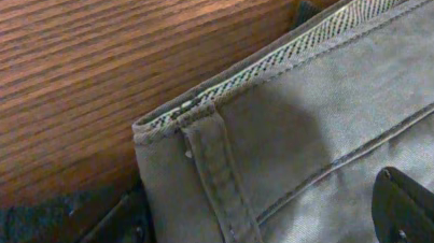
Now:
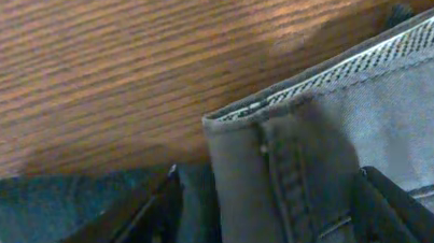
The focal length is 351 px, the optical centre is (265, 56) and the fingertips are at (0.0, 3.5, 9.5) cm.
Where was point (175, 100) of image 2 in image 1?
[103, 107]
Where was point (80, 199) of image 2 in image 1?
[10, 233]
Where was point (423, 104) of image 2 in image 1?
[337, 85]
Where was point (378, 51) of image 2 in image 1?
[297, 43]
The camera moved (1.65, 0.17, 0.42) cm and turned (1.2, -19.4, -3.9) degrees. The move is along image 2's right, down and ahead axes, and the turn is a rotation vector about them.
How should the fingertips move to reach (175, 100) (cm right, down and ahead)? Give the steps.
Match in image 1: (103, 107)
Lens distortion: small
Without the rotation = (103, 107) rotated by (-1.2, 19.4, 3.9) degrees = (229, 103)
Parallax in x = 229 - 175 = 54 px
Pixels from centre = 229 - 265 = -36 px
Depth = (focal length · move right - pixels from centre · move ahead) / parallax = (351 · 1.65 - (-36) · 0.42) / 54 = (579.15 - (-15.12)) / 54 = 594.27 / 54 = 11.0 cm
Right of the camera = (x - centre x) · depth / focal length = (175 - 265) · 11.0 / 351 = -2.8 cm
Down from the camera = (y - centre y) · depth / focal length = (100 - 56) · 11.0 / 351 = 1.4 cm
Offset = (right, down, depth) - fingertips = (-2.8, 1.4, 11.0) - (0.0, 3.5, 9.5) = (-2.8, -2.1, 1.5) cm
Between the fingers? no
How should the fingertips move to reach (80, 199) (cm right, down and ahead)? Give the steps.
Match in image 1: (10, 233)
Lens distortion: small
Without the rotation = (10, 233) rotated by (-1.2, 19.4, 3.9) degrees = (150, 201)
Parallax in x = 150 - 80 = 70 px
Pixels from centre = 150 - 265 = -115 px
Depth = (focal length · move right - pixels from centre · move ahead) / parallax = (351 · 1.65 - (-115) · 0.42) / 70 = (579.15 - (-48.3)) / 70 = 627.45 / 70 = 9.0 cm
Right of the camera = (x - centre x) · depth / focal length = (80 - 265) · 9.0 / 351 = -4.7 cm
Down from the camera = (y - centre y) · depth / focal length = (199 - 56) · 9.0 / 351 = 3.7 cm
Offset = (right, down, depth) - fingertips = (-4.7, 3.7, 9.0) - (0.0, 3.5, 9.5) = (-4.7, 0.2, -0.5) cm
Between the fingers? maybe
